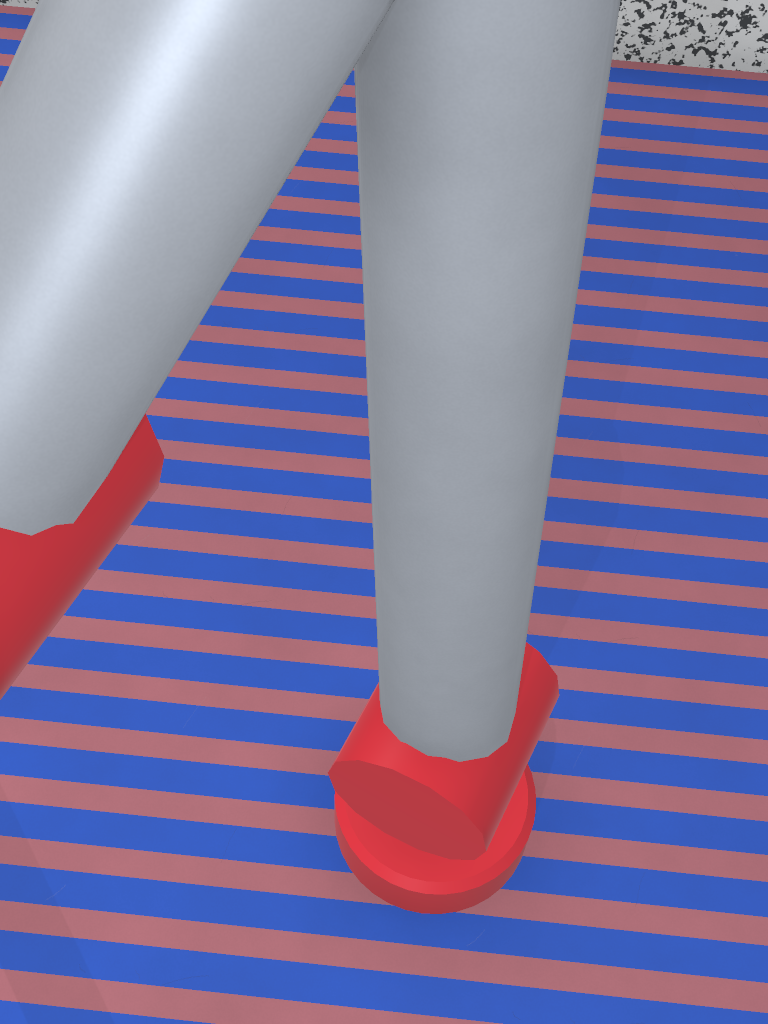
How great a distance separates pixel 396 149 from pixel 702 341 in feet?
1.771

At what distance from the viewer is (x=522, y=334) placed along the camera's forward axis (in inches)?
11.59

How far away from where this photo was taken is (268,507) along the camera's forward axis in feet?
2.253

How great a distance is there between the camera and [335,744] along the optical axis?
612mm

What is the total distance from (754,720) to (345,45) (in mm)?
486

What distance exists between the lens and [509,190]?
10.14 inches

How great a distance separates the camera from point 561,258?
0.928 feet

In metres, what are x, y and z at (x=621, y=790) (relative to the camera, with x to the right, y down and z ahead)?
(0.111, 0.130, 0.604)

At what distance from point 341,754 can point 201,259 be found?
293 millimetres

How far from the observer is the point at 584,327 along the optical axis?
0.766 m

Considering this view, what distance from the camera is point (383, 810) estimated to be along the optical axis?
1.660 feet

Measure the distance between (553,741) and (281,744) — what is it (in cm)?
12.9

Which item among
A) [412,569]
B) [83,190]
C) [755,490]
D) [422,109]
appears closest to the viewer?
[83,190]

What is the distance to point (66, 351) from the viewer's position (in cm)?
23.5

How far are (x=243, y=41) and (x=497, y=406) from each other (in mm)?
129

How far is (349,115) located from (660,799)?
502 mm

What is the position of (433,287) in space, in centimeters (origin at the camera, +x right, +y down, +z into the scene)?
(1.1, -4.9, 28.1)

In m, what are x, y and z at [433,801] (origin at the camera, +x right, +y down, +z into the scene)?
(0.018, 0.106, 0.475)

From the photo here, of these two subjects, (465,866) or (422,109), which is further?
(465,866)

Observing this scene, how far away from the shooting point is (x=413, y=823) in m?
0.502

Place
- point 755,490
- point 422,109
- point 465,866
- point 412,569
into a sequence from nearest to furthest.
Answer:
point 422,109 < point 412,569 < point 465,866 < point 755,490

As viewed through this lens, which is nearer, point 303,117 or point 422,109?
point 303,117
